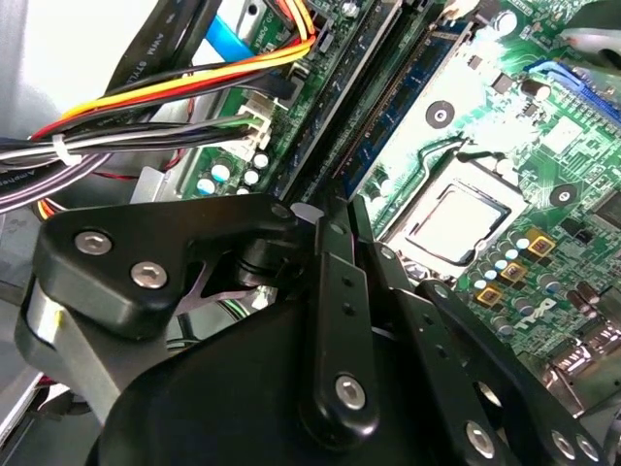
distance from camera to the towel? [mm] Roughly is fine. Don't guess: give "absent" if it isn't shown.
absent
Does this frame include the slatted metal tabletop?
Nope
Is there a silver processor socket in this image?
Yep
